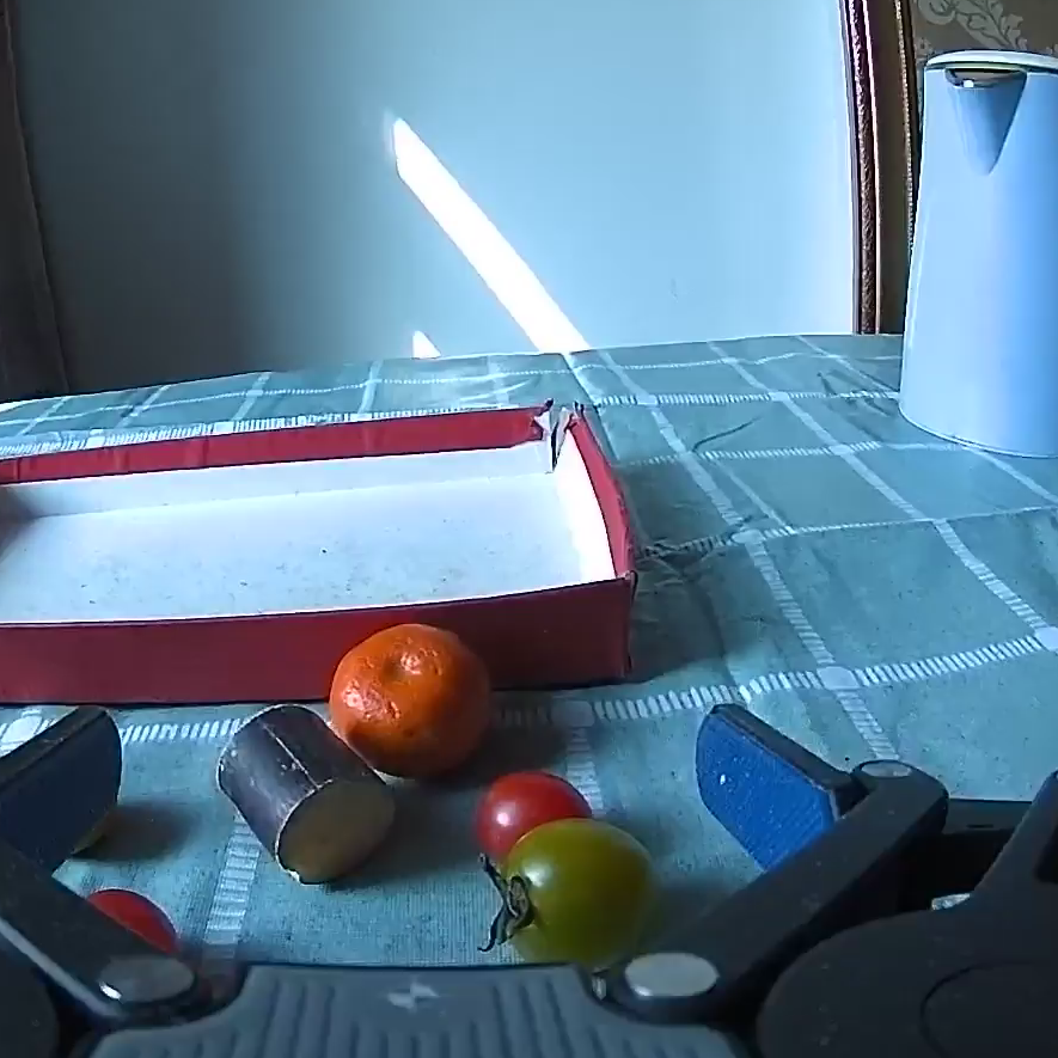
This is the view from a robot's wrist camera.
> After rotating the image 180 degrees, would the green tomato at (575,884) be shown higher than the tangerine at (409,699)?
yes
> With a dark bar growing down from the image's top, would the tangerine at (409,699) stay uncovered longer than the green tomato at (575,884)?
no
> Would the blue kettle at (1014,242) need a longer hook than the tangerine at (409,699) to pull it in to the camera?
yes
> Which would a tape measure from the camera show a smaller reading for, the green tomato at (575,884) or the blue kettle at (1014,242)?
the green tomato
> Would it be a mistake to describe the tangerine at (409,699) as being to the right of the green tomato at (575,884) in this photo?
yes
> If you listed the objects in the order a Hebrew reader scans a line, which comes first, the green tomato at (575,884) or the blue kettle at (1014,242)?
the blue kettle
